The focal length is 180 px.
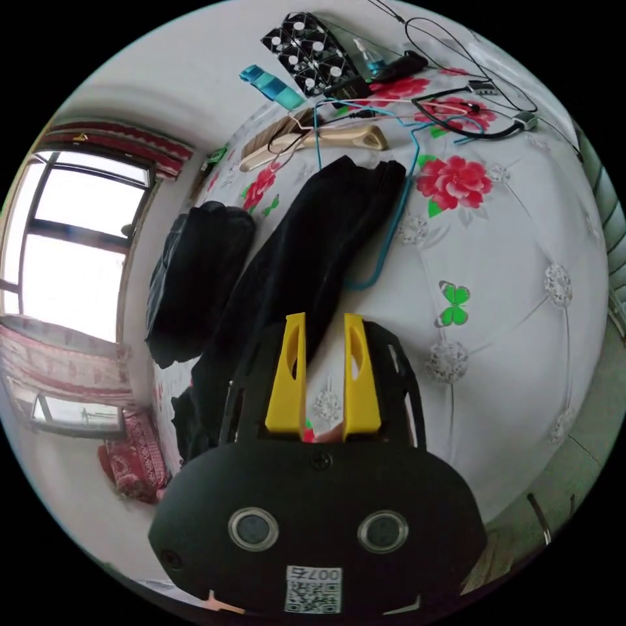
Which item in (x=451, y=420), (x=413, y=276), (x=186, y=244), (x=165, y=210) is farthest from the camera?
(x=165, y=210)

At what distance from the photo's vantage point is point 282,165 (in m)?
0.36

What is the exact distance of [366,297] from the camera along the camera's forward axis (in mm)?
194

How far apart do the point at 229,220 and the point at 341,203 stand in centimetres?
25.0

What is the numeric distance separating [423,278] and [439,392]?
109 mm

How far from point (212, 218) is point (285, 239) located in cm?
22.8

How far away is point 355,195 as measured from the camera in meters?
0.19

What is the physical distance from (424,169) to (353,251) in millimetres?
151

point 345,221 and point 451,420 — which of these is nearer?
point 451,420

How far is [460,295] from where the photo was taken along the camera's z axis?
0.14 metres

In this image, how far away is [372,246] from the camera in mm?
196

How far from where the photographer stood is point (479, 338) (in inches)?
4.73

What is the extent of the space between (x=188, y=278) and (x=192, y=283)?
0.01m

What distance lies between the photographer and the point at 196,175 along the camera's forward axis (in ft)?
3.98

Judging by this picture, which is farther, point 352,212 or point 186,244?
point 186,244

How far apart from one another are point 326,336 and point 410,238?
146 mm

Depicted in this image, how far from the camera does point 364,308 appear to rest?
19.5 centimetres

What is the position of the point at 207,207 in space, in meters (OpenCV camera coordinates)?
(-0.225, -0.234, 0.310)

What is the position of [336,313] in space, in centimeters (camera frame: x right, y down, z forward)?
(2.6, -0.6, 21.5)

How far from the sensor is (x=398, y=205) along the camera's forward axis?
0.579 ft

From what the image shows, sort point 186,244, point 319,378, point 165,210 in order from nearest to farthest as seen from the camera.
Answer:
point 319,378 → point 186,244 → point 165,210

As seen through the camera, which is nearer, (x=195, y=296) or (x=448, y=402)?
(x=448, y=402)

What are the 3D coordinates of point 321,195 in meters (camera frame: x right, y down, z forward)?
(0.009, -0.149, 0.196)
